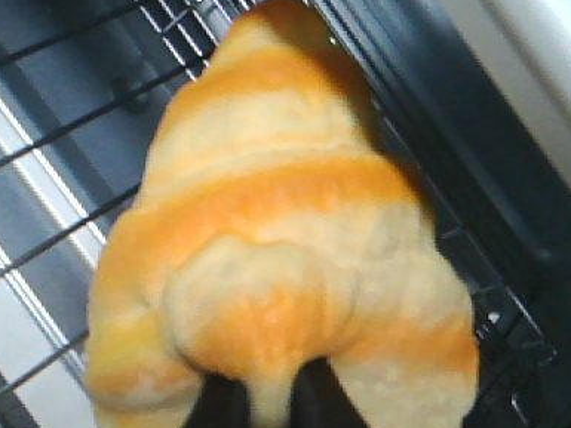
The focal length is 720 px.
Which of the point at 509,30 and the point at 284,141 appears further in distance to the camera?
the point at 284,141

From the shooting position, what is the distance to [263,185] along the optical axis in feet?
0.399

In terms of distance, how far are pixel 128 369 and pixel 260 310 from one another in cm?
2.5

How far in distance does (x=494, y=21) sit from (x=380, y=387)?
6.1 centimetres

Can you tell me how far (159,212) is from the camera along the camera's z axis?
0.407 feet

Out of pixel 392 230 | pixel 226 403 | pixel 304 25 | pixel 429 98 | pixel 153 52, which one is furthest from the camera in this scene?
pixel 429 98

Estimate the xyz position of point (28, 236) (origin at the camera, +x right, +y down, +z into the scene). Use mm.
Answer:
(-76, 7, 213)

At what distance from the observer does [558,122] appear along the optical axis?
105mm

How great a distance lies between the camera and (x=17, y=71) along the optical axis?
22.9 centimetres

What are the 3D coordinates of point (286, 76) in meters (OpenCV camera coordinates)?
(0.000, -0.026, 0.136)

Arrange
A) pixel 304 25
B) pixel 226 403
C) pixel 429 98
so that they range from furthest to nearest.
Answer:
1. pixel 429 98
2. pixel 304 25
3. pixel 226 403

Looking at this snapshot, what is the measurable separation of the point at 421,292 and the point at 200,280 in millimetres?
40

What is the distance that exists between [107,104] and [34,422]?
0.108 metres

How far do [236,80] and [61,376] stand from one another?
4.39 inches

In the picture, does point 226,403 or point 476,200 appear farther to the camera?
point 476,200

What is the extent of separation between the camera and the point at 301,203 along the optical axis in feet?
0.396

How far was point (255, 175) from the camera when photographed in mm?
124

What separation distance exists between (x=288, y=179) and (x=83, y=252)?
115mm

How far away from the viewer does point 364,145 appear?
0.136 m

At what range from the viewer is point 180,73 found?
0.272m

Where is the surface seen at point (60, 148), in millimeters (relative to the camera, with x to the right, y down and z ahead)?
(-70, -20, 226)

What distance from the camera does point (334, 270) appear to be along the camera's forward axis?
0.118 m

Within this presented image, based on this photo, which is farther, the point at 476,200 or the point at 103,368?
the point at 476,200
